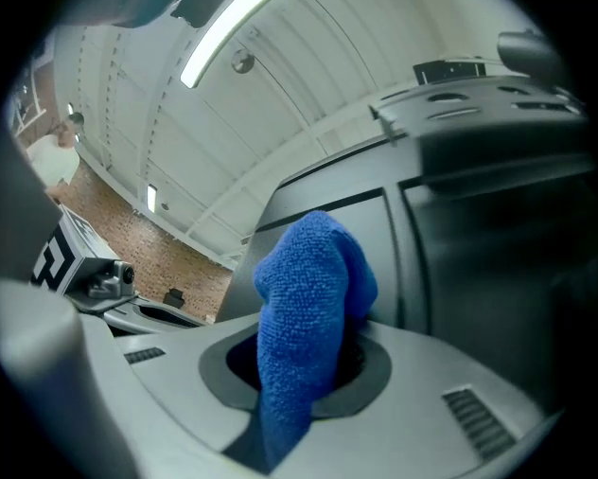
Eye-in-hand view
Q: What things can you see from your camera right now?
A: I can see a blue cloth, grey and black equipment, a black-and-white marker box, ceiling lights and a brick wall.
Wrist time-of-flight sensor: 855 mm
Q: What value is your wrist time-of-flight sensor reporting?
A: My wrist time-of-flight sensor is reporting 855 mm.
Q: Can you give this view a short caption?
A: A blue cloth pokes out of a dark-rimmed opening in a grey surface, beneath a white ceiling.
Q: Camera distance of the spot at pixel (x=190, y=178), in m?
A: 1.925 m
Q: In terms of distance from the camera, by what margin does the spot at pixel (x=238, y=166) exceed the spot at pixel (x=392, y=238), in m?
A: 1.565 m
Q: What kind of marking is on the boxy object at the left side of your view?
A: It has a bold black-and-white geometric pattern, like a visual marker.
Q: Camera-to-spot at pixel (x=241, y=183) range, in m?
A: 1.803 m
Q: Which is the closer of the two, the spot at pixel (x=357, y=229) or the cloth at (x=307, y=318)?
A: the cloth at (x=307, y=318)
